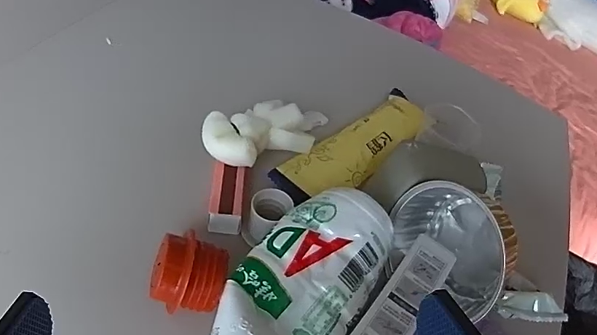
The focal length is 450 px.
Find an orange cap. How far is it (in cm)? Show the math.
Pixel: (188, 271)
Edges: (174, 313), (200, 240)
Apparent span = √((200 − 174)² + (313 − 240)²) = 77 px
Physical span ≈ 3.8 cm
Depth = focal length × physical span ÷ apparent span = 450 × 3.8 ÷ 77 = 22.2 cm
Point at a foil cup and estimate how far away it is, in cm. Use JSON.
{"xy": [453, 243], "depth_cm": 22.8}
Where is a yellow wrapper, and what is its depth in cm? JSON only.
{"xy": [359, 145], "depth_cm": 30.1}
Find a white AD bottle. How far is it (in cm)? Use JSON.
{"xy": [300, 287], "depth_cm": 21.4}
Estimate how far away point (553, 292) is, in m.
0.257
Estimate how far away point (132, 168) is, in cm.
29.3
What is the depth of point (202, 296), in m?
0.210
